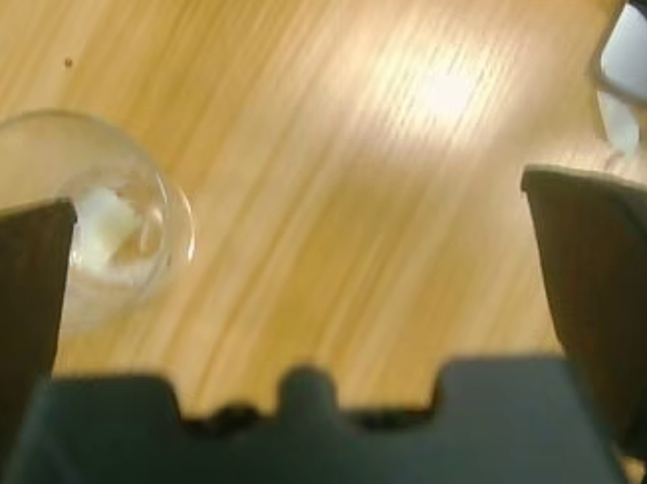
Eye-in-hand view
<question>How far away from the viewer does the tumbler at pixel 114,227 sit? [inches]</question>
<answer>10.4 in</answer>
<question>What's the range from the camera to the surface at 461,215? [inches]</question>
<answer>11.1 in</answer>
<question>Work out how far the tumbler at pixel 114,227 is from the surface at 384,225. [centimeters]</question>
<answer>12.5 cm</answer>
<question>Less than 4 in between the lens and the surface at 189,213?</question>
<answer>no</answer>
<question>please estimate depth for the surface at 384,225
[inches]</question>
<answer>11.0 in</answer>
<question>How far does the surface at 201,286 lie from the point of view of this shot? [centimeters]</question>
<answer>27.0 cm</answer>
